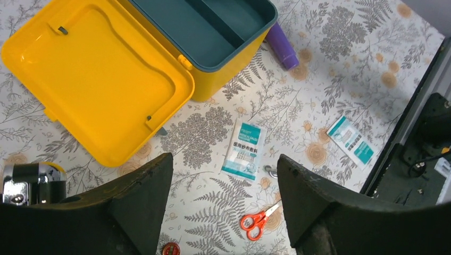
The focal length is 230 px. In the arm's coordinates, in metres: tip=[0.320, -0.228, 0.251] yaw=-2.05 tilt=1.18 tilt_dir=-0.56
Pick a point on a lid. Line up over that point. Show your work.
Lid: pixel (110, 84)
Where the gripper would land: (198, 183)
Gap right in the image ≈ -0.129 m
Gap up in the image ≈ 0.122 m
Image right, in the arm's axes = (cos(yaw), sin(yaw)) = (cos(-2.05), sin(-2.05)) = (-0.461, -0.887)
Image up, in the arm's axes = (-sin(yaw), cos(yaw)) = (0.887, -0.461)
Move = gap right × image right + gap up × image up = -0.129 × (-0.461, -0.887) + 0.122 × (0.887, -0.461) = (0.168, 0.058) m
New position = tip + move = (0.320, -0.228) + (0.168, 0.058) = (0.488, -0.170) m
Length of the move = √(0.168² + 0.058²) = 0.178 m
Lined up already (within 0.02 m)? 0.178 ≥ 0.02, so no
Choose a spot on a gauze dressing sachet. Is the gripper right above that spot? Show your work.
Gauze dressing sachet: pixel (244, 151)
Where the gripper would land: (198, 183)
Gap right in the image ≈ 0.078 m
Gap up in the image ≈ 0.054 m
Image right, in the arm's axes = (cos(yaw), sin(yaw)) = (cos(-2.05), sin(-2.05)) = (-0.461, -0.887)
Image up, in the arm's axes = (-sin(yaw), cos(yaw)) = (0.887, -0.461)
Move = gap right × image right + gap up × image up = 0.078 × (-0.461, -0.887) + 0.054 × (0.887, -0.461) = (0.012, -0.094) m
New position = tip + move = (0.320, -0.228) + (0.012, -0.094) = (0.332, -0.322) m
Length of the move = √(0.012² + (-0.094)²) = 0.095 m
Lined up (within 0.02 m)? 0.095 ≥ 0.02, so no
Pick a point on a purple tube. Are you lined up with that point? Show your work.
Purple tube: pixel (276, 38)
Where the gripper would land: (198, 183)
Gap right in the image ≈ 0.138 m
Gap up in the image ≈ 0.273 m
Image right, in the arm's axes = (cos(yaw), sin(yaw)) = (cos(-2.05), sin(-2.05)) = (-0.461, -0.887)
Image up, in the arm's axes = (-sin(yaw), cos(yaw)) = (0.887, -0.461)
Move = gap right × image right + gap up × image up = 0.138 × (-0.461, -0.887) + 0.273 × (0.887, -0.461) = (0.179, -0.248) m
New position = tip + move = (0.320, -0.228) + (0.179, -0.248) = (0.499, -0.476) m
Length of the move = √(0.179² + (-0.248)²) = 0.306 m
Lined up (within 0.02 m)? 0.306 ≥ 0.02, so no
